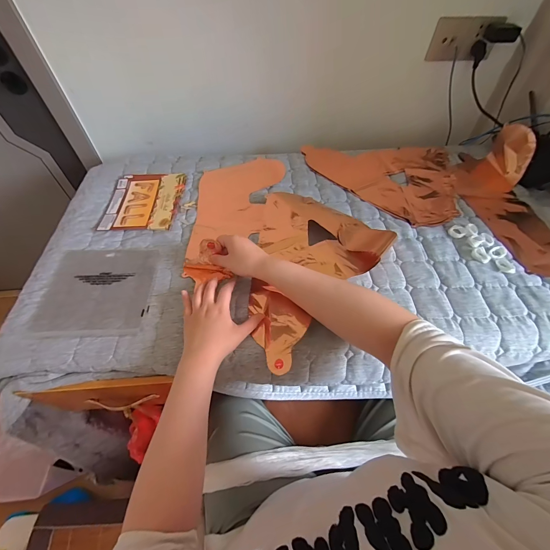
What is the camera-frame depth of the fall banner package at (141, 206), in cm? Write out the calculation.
Edge pixels: (96, 229), (185, 175)
Real span parallel to the image plane ≈ 25.7 cm
Span in pixels = √((185 − 96)² + (229 − 175)²) = 104 px
Focal length ≈ 280 px
Distance = focal length × real span ÷ span in pixels = 280 × 25.7 ÷ 104 = 69.2 cm
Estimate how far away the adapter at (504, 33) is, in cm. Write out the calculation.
Edge pixels: (483, 33), (521, 33)
Real span parallel to the image plane ≈ 9.5 cm
Span in pixels = 521 − 483 = 38 px
Distance = focal length × real span ÷ span in pixels = 280 × 9.5 ÷ 38 = 70.0 cm
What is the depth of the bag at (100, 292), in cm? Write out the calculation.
Edge pixels: (29, 330), (157, 252)
Real span parallel to the image plane ≈ 29.3 cm
Span in pixels = √((157 − 29)² + (330 − 252)²) = 150 px
Distance = focal length × real span ÷ span in pixels = 280 × 29.3 ÷ 150 = 54.7 cm
